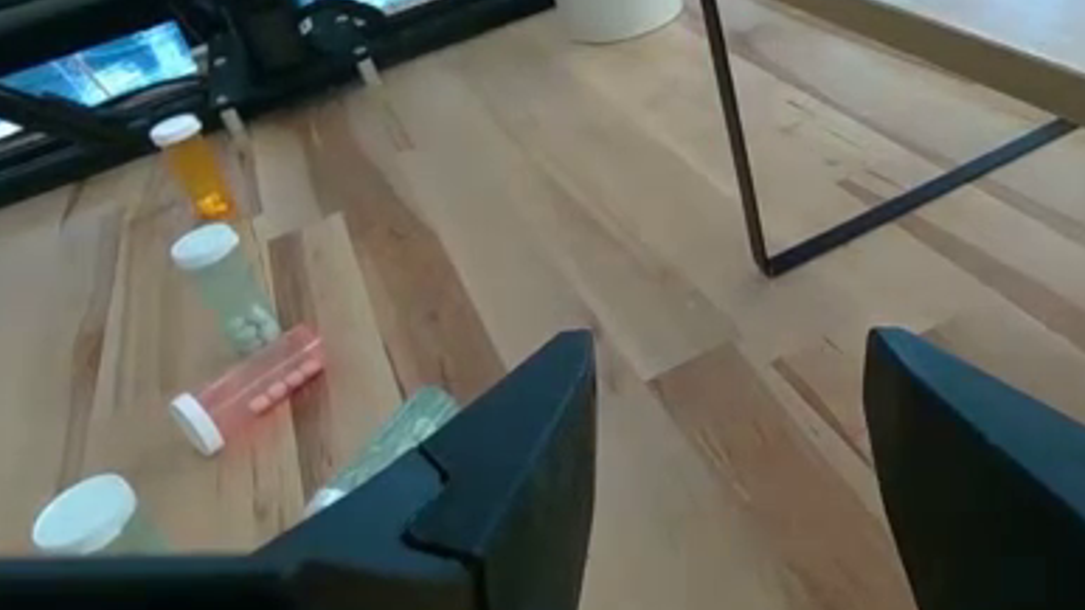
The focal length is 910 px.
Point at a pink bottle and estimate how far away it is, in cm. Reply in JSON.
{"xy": [282, 366], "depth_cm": 39.2}
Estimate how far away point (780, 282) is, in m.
0.386
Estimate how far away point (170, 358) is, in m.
0.438
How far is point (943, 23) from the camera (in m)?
0.217
